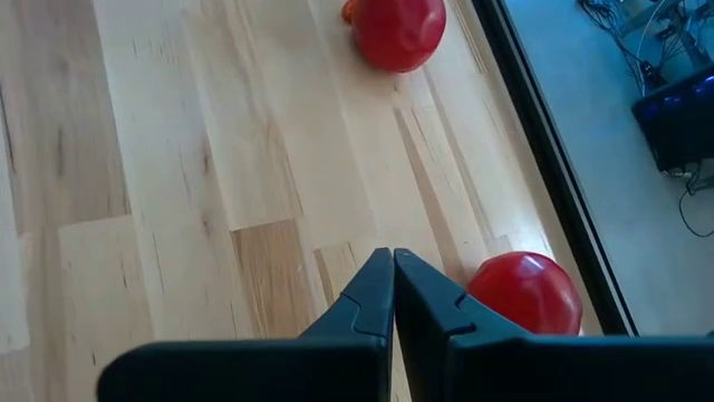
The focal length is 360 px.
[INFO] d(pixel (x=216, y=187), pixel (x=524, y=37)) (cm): 225.1
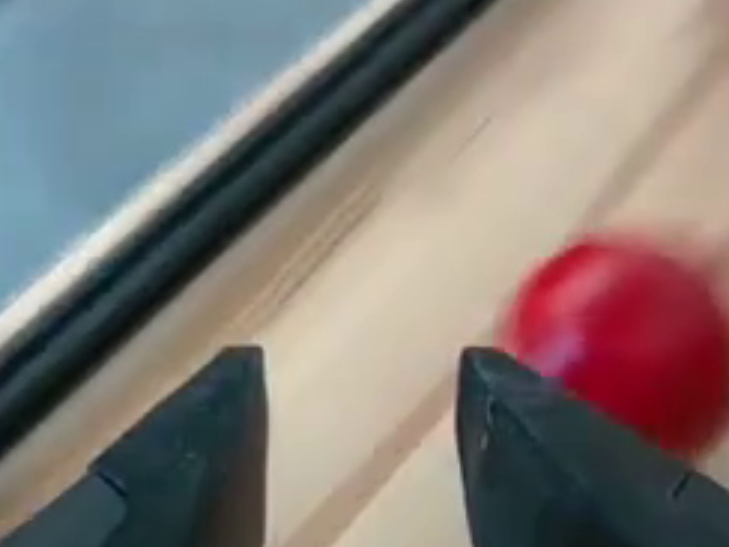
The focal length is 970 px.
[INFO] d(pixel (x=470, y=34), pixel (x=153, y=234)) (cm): 15.9
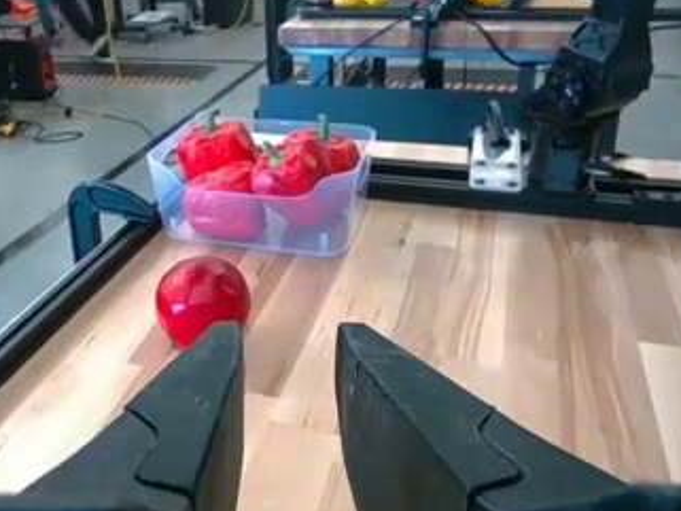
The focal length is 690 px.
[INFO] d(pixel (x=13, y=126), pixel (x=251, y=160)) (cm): 338.5
